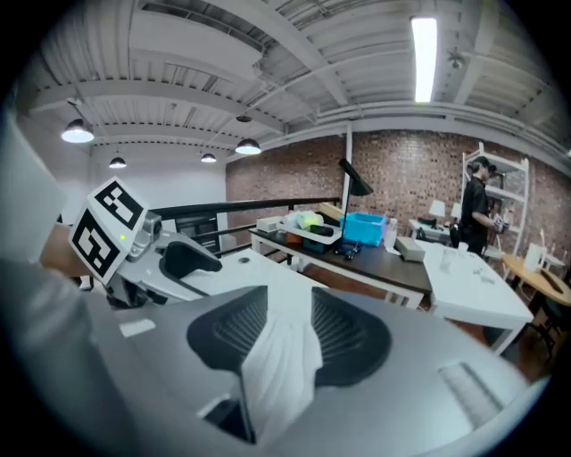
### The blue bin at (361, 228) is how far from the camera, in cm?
82.6 cm

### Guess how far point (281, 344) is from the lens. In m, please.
0.230 m

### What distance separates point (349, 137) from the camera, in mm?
2247 mm

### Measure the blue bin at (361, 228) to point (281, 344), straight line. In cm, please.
81.2 cm

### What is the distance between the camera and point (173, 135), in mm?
2703 mm

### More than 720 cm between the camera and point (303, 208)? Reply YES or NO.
NO

